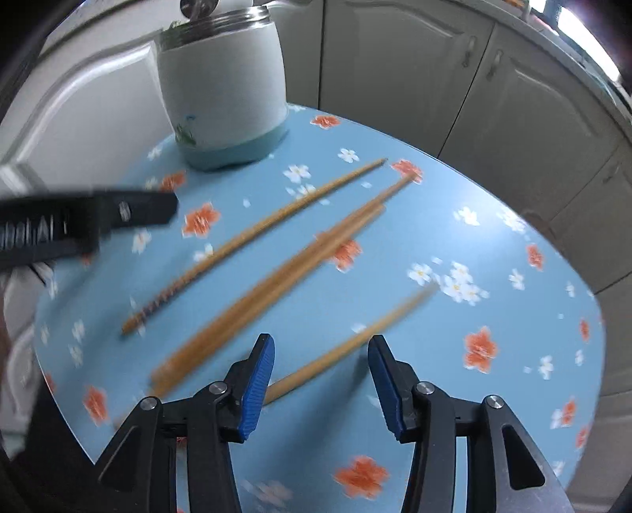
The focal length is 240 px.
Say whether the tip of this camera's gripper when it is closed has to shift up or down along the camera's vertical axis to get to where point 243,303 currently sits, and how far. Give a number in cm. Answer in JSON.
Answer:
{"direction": "up", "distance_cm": 2.3}

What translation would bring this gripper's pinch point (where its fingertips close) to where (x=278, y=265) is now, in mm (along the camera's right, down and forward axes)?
(-25, -45, 17)

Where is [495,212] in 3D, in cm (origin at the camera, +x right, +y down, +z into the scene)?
(16.5, -6.3, 17.6)

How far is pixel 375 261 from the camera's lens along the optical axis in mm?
150

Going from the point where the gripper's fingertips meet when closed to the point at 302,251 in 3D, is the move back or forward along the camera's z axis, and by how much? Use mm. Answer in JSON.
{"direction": "forward", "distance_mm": 19}

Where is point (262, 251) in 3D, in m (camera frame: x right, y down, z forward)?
(-0.035, -0.018, 0.150)

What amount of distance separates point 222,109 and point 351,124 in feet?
0.444

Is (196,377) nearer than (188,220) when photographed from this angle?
Yes

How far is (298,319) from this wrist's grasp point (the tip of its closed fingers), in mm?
19

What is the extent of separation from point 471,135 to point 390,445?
782 mm

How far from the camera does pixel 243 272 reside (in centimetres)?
14.4

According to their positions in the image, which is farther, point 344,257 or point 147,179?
point 147,179

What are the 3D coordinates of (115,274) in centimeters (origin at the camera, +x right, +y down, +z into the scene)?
(-15.6, -0.5, 14.0)

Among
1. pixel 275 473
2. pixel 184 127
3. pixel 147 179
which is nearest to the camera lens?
pixel 275 473

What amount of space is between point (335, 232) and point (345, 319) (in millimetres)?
56

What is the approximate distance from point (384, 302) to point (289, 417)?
0.085m

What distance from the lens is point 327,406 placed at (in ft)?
0.384

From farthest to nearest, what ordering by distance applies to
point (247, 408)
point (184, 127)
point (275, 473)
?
1. point (184, 127)
2. point (275, 473)
3. point (247, 408)

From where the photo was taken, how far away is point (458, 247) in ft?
0.520

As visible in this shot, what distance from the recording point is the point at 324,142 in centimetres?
19.5

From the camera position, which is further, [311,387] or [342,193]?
[342,193]

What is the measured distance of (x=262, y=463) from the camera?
10.2 centimetres

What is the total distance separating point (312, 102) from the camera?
0.687m

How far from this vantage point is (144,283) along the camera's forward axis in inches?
5.44

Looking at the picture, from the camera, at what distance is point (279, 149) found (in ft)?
0.619

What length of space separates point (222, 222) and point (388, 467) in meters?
0.188

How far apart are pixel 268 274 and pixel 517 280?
194 mm
